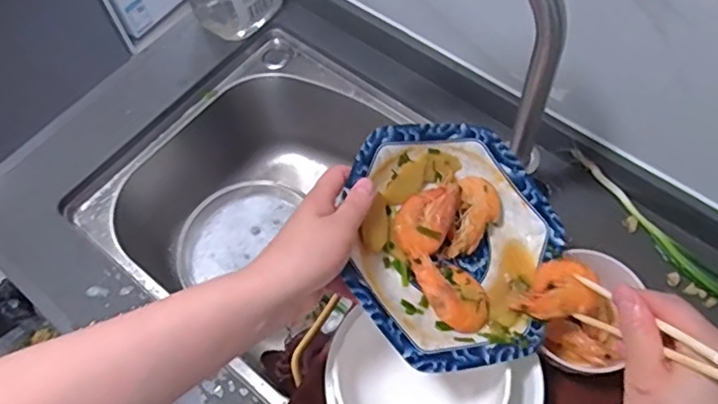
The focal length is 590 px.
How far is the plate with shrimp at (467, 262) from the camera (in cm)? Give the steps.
Edge pixels: (453, 123), (453, 371)
Physical size ≈ 21.4 cm
Size in pixels = 371 - 123 = 248 px
Depth = focal length · physical size / size in pixels = 590 · 21.4 / 248 = 50.9 cm
